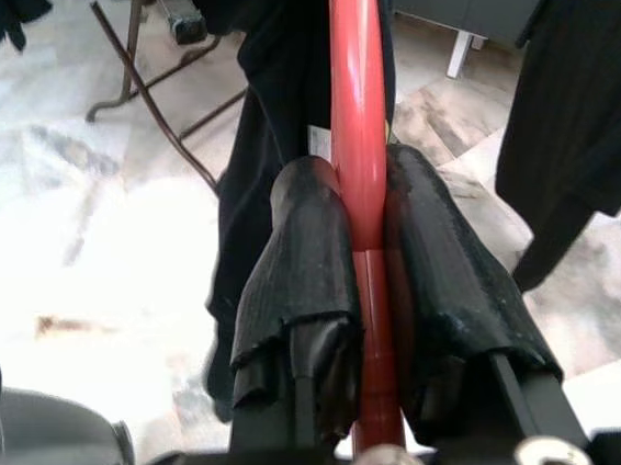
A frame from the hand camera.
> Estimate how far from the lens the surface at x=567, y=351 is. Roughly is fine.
Around 92 centimetres
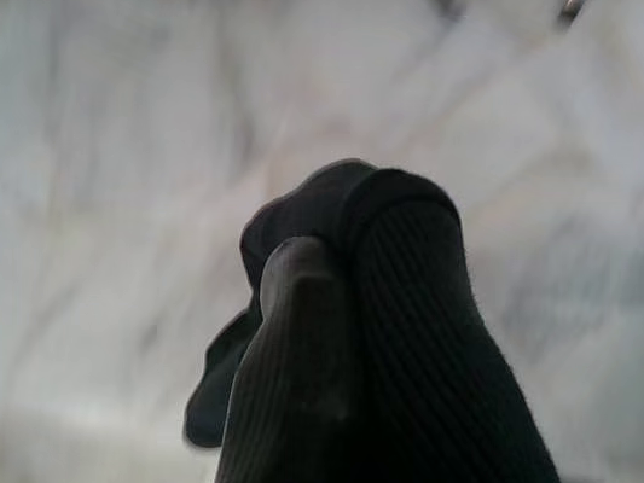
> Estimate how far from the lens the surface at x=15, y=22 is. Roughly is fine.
Around 90 centimetres
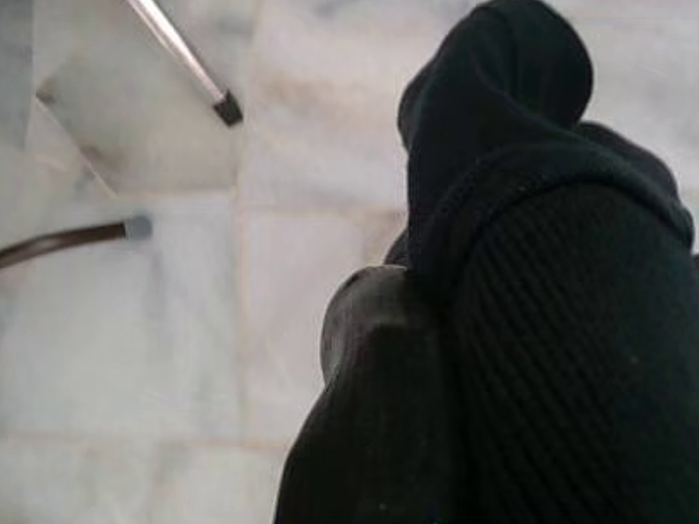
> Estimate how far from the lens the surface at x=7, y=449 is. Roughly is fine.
Around 86 centimetres
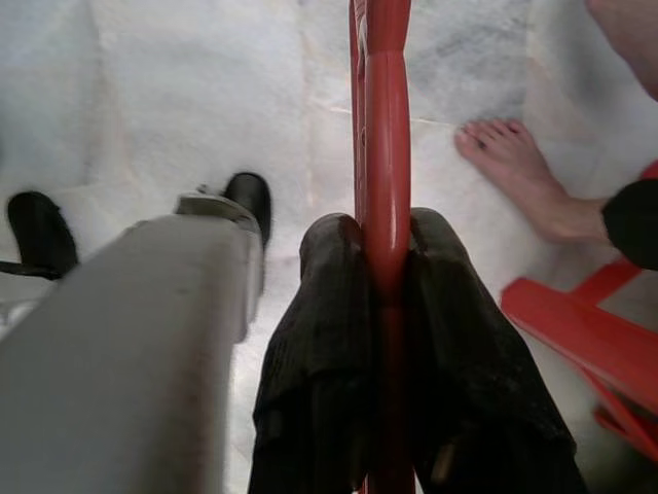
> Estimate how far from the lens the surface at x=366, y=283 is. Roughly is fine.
Around 7 centimetres
